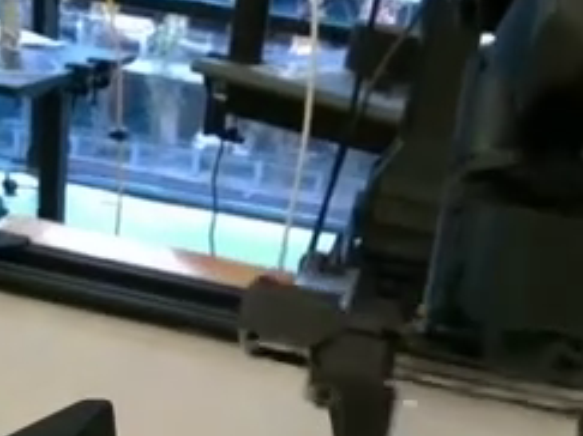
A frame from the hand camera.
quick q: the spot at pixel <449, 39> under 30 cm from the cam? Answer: No
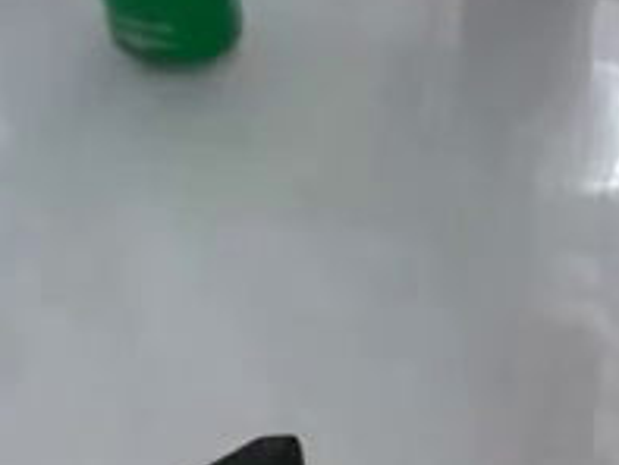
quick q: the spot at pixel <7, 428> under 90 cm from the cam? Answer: Yes
